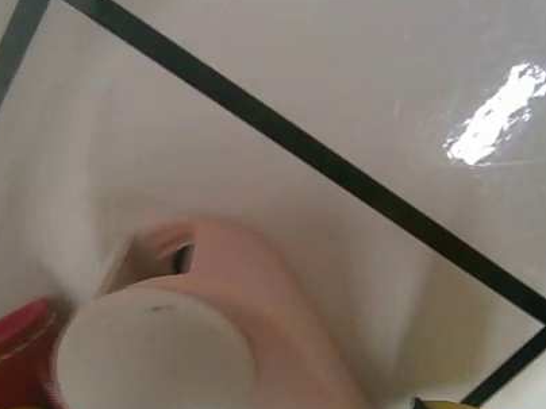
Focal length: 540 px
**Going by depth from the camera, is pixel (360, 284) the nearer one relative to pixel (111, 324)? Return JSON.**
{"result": false}

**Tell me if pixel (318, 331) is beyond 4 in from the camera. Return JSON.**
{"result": false}

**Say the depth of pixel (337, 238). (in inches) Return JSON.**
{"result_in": 3.5}

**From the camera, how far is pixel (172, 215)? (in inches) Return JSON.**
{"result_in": 3.4}

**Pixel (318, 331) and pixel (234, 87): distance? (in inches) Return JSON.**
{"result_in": 1.6}

